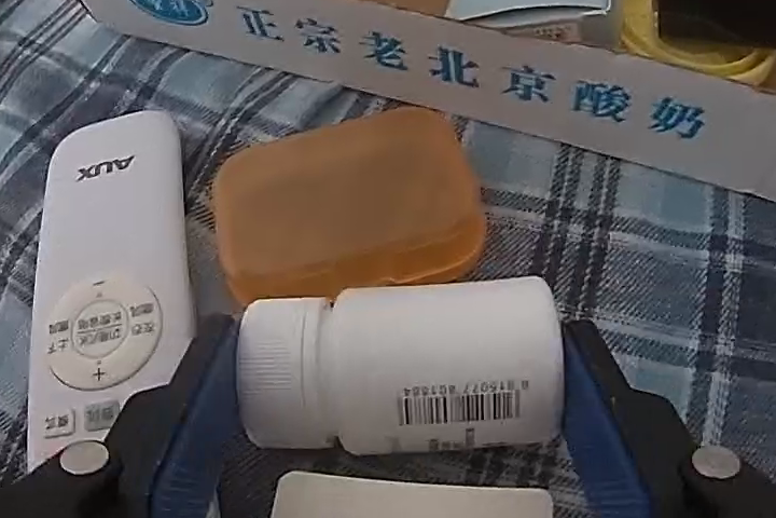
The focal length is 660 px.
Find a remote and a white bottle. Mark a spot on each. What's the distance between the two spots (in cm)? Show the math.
Remote: at (115, 318), depth ≈ 13.2 cm
White bottle: at (451, 363), depth ≈ 10.9 cm
Difference in the image plane ≈ 7.0 cm
Depth difference = 13.2 - 10.9 = 2.3 cm
Distance = √(difference in the image plane² + depth difference²) = √(7.0² + 2.3²) = 7.4 cm
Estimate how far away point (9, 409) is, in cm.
13.4
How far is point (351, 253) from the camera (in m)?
0.14
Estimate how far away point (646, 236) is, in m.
0.15
